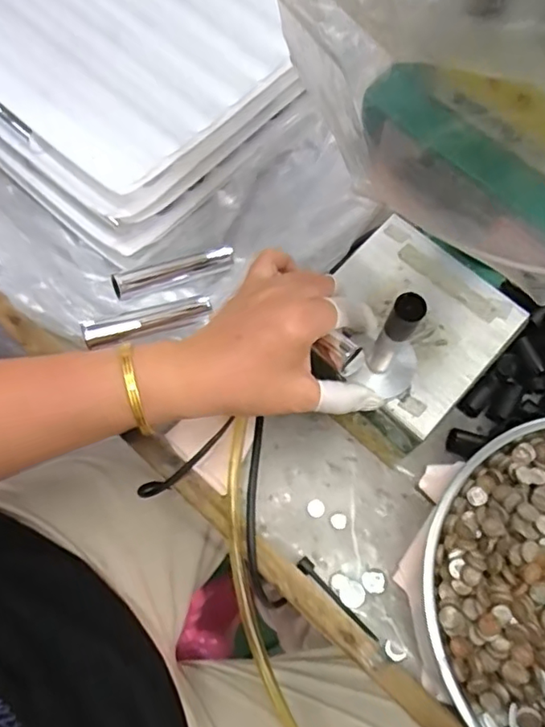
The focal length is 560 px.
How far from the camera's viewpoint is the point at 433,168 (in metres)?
0.190

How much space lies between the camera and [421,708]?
13.27 inches

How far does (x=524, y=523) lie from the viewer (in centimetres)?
35.1

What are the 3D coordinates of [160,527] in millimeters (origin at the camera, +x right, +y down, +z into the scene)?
(-98, 143, 488)

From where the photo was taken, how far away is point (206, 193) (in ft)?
1.366

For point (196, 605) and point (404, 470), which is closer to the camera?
point (404, 470)

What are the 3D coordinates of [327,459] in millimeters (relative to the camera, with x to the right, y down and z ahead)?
(40, 70, 409)

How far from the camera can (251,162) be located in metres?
0.418

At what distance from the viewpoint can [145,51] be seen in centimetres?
39.7

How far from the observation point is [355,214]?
0.425m

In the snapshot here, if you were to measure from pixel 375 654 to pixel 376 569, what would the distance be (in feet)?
0.178

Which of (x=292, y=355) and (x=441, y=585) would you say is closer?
(x=292, y=355)

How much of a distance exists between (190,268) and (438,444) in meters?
0.225

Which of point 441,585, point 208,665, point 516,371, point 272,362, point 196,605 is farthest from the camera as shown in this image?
point 196,605

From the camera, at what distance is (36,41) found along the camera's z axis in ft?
1.300

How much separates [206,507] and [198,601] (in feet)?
0.962

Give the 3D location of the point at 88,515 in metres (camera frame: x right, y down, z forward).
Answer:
(-0.153, 0.126, 0.464)

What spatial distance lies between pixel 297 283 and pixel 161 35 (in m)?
0.216

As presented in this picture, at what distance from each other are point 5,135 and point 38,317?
131 millimetres

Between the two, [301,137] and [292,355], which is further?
[301,137]

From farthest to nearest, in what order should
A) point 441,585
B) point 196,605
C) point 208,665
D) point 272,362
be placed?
point 196,605
point 208,665
point 441,585
point 272,362

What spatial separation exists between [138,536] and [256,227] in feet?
0.900

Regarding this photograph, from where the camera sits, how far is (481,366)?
38.2 centimetres
